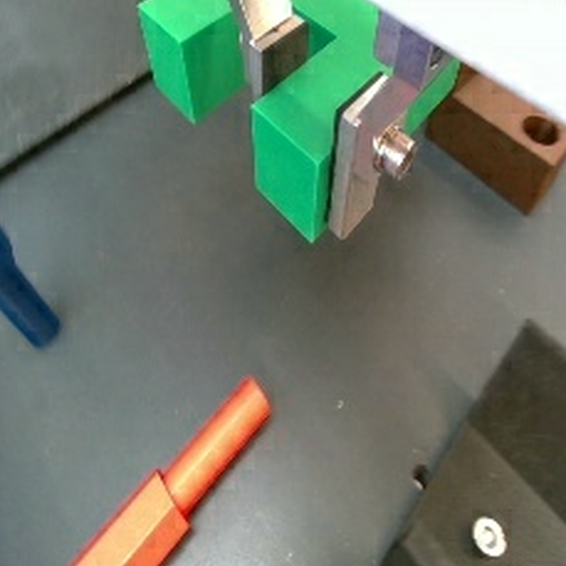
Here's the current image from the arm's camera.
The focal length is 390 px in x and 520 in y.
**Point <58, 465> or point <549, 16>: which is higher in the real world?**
point <549, 16>

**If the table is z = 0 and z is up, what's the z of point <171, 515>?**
0.018 meters

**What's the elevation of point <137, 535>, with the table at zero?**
0.020 meters

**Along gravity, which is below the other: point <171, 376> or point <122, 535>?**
point <171, 376>

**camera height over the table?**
0.171 meters

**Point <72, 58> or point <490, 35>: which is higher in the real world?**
point <490, 35>

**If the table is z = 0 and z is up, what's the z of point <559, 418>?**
0.025 meters

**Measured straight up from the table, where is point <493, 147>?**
0.020 meters

